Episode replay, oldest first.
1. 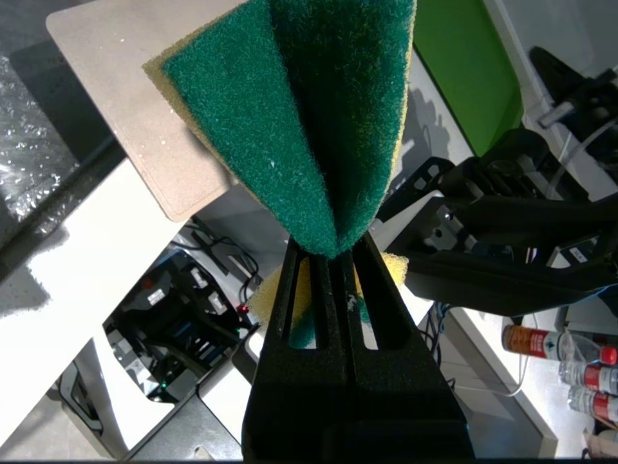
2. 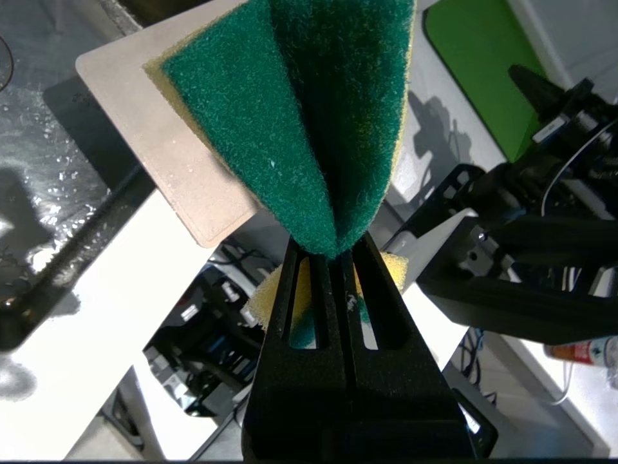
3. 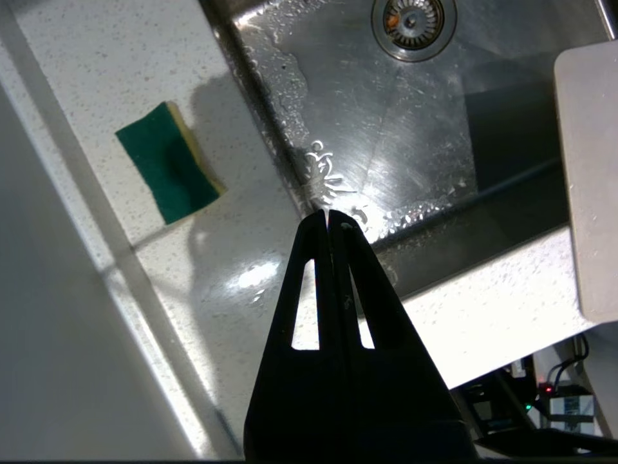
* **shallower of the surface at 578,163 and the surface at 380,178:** The surface at 578,163
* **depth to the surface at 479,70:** 592 mm
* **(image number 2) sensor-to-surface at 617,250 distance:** 299 mm
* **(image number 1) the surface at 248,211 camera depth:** 1105 mm
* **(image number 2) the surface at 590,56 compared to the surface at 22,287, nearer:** The surface at 22,287
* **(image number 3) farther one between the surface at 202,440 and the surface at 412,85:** The surface at 412,85
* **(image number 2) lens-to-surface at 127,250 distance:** 445 mm
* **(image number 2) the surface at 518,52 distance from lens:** 943 mm
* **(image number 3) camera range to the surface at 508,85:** 594 mm
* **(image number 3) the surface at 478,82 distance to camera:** 593 mm
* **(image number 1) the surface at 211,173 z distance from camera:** 522 mm
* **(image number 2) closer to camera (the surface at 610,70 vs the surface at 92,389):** The surface at 92,389
